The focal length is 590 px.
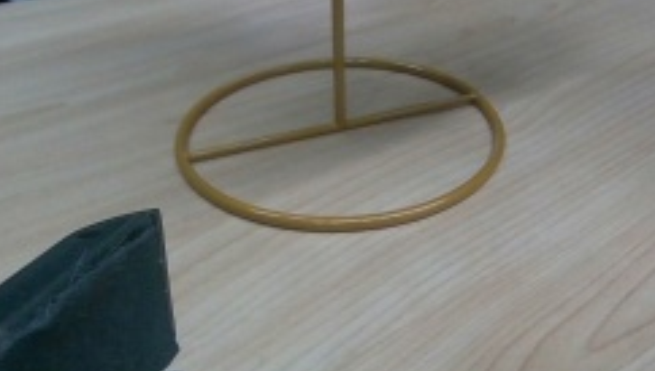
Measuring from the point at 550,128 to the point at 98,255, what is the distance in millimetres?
261

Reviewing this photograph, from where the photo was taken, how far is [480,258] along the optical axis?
8.51 inches

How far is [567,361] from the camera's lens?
0.174 m

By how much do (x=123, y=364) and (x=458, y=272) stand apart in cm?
15.1

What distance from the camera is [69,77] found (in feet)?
1.211

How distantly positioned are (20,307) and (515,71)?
328 millimetres

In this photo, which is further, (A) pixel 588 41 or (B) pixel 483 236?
(A) pixel 588 41

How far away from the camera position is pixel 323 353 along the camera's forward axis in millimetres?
185

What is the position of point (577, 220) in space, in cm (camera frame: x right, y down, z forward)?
(10.3, 1.4, 23.0)

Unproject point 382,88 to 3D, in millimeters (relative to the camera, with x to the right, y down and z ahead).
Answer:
(32, -55, 334)

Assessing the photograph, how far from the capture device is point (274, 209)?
0.247 metres

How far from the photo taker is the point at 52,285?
0.071 meters

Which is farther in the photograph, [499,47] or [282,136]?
[499,47]

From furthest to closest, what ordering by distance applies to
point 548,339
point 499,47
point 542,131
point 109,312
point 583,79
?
point 499,47 → point 583,79 → point 542,131 → point 548,339 → point 109,312

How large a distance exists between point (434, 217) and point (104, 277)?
0.580ft

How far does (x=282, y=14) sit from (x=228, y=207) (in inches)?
9.41

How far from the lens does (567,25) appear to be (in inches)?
16.11

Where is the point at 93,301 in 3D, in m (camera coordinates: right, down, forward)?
(-0.028, 0.014, 0.074)

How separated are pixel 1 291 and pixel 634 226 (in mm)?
223

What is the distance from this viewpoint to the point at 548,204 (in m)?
0.241

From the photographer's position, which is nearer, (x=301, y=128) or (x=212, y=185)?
(x=212, y=185)

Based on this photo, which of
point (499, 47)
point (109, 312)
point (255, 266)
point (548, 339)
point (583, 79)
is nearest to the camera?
point (109, 312)

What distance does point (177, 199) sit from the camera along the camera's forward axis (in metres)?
0.259
